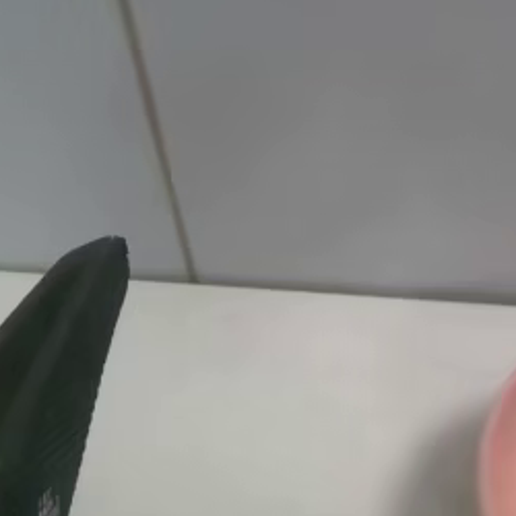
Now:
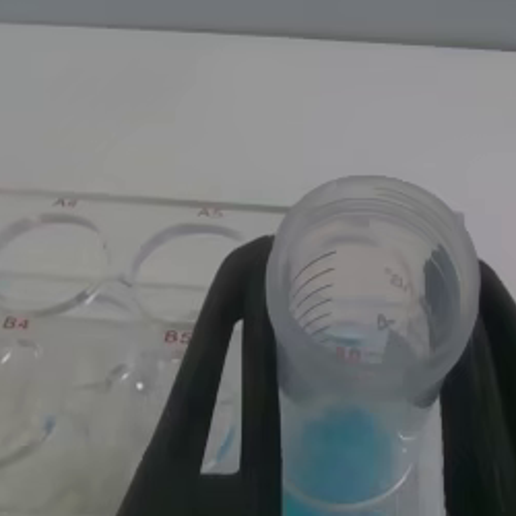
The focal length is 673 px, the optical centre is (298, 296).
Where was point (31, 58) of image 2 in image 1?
out of view
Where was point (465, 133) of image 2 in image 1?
hidden
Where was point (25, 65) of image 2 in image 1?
out of view
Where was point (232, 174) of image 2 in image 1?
out of view
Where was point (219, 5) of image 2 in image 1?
out of view
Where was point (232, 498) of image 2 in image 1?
on the gripper
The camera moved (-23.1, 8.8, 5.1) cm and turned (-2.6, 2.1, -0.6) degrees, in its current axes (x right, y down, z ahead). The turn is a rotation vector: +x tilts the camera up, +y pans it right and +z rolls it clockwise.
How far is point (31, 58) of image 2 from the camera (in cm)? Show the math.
In image 1: out of view, so can't triangulate
Depth by eye: about 32.5 cm
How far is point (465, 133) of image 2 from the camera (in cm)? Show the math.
In image 1: hidden, so can't triangulate
Depth by eye: about 29.1 cm
